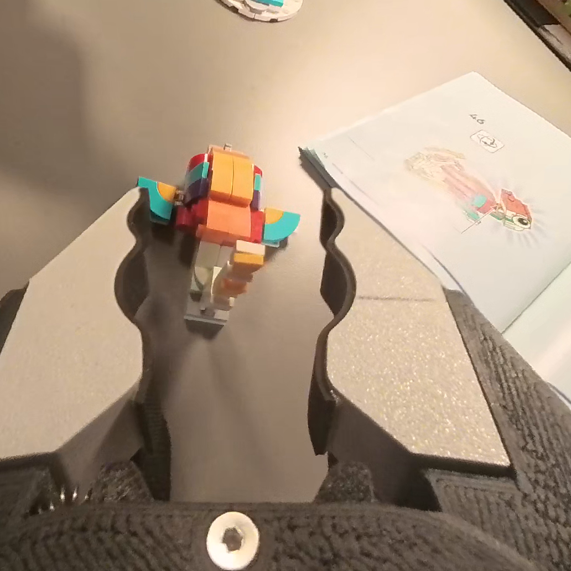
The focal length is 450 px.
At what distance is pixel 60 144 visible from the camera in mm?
173

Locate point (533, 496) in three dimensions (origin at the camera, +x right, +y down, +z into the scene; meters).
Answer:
(0.031, 0.026, 0.066)

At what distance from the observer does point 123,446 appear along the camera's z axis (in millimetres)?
73

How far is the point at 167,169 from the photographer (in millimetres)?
189

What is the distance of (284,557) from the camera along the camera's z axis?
5.3cm

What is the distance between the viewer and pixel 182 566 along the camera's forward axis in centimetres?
5.1

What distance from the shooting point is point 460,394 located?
77 mm

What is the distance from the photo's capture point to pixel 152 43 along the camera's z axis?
0.214 metres

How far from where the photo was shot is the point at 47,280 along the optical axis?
0.297 feet

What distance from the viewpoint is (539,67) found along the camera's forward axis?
1.140ft

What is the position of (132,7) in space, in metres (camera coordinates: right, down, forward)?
(-0.085, -0.154, 0.219)
